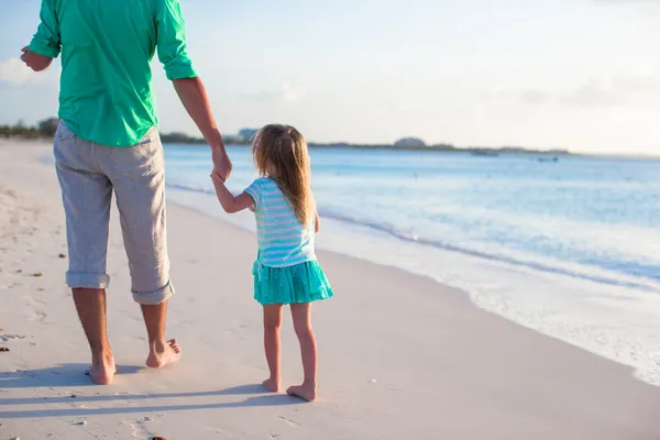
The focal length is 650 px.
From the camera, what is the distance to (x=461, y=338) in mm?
4176

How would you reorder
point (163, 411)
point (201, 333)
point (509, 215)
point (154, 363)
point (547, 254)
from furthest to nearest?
point (509, 215)
point (547, 254)
point (201, 333)
point (154, 363)
point (163, 411)

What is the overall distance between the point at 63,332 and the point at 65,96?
1.45m

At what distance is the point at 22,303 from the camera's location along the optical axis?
4098mm

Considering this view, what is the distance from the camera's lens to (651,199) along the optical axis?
829 inches

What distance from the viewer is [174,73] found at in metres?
2.76

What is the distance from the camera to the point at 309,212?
3016 millimetres

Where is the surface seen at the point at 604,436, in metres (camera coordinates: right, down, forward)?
(1.18, 0.93, 2.80)

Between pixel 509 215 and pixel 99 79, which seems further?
pixel 509 215

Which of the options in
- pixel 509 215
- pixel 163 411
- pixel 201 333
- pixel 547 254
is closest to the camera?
pixel 163 411

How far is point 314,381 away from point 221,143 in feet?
3.76

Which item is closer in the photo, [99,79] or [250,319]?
[99,79]

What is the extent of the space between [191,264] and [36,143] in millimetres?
56207

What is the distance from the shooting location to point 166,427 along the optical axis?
2.50 metres

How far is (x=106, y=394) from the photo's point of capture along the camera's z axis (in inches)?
109

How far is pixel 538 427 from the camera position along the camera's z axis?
2840mm

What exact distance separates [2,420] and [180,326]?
5.16 feet

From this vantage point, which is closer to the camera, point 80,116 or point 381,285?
point 80,116

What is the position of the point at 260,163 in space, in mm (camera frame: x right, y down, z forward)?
(-325, -263, 3025)

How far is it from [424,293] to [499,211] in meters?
10.1

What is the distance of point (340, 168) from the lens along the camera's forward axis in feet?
154

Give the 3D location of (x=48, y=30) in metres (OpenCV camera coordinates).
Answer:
(-1.20, -0.81, 2.79)

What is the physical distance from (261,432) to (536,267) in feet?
18.5
